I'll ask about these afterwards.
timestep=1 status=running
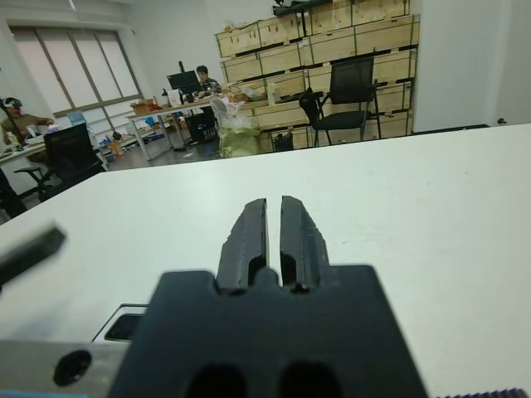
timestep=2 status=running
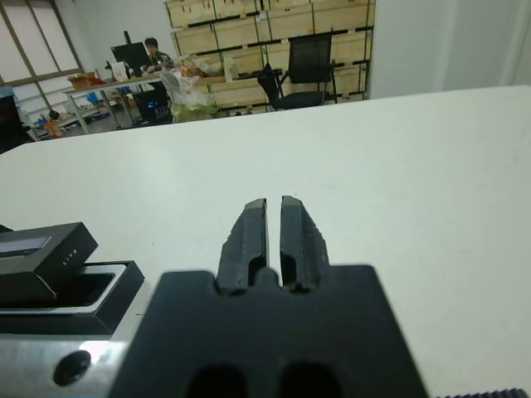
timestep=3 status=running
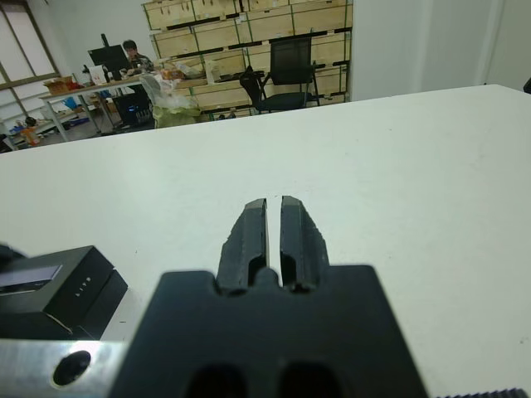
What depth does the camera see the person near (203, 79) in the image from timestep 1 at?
Roughly 3.81 m.
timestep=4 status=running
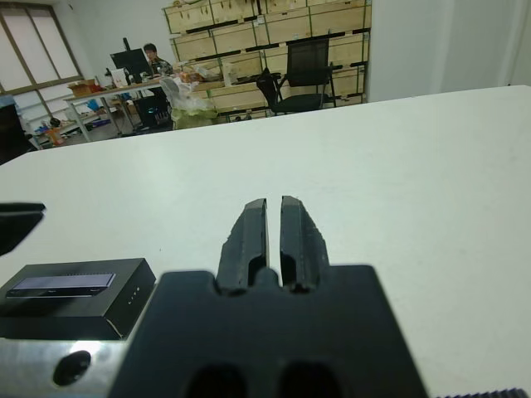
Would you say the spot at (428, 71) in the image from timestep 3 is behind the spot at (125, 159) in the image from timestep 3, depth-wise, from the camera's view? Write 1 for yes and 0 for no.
1
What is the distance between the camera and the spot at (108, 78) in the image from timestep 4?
Roughly 3.31 m.
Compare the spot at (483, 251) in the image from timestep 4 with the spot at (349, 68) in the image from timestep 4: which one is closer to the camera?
The spot at (483, 251) in the image from timestep 4.
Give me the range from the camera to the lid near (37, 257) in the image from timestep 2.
Roughly 0.15 m.
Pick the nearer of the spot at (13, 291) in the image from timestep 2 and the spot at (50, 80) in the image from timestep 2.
The spot at (13, 291) in the image from timestep 2.
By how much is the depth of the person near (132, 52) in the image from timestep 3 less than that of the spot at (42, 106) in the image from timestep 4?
0.58 m.
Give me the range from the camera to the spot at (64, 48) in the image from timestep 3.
Roughly 3.77 m.
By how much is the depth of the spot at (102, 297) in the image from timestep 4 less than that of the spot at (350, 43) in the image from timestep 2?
2.20 m.
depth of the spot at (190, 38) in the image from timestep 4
Roughly 2.65 m.
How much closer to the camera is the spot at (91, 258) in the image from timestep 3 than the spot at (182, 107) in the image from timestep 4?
2.20 m.
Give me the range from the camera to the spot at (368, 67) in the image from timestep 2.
Roughly 2.44 m.
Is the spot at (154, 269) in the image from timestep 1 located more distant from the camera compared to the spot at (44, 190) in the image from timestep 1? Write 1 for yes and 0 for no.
0
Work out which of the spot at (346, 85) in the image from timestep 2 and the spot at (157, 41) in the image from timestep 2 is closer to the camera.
The spot at (346, 85) in the image from timestep 2.
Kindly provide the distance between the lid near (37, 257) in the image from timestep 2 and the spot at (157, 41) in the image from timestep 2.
Roughly 4.35 m.
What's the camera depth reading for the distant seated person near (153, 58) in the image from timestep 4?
Roughly 3.44 m.
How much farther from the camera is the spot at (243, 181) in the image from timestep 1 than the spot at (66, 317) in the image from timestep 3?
0.40 m.
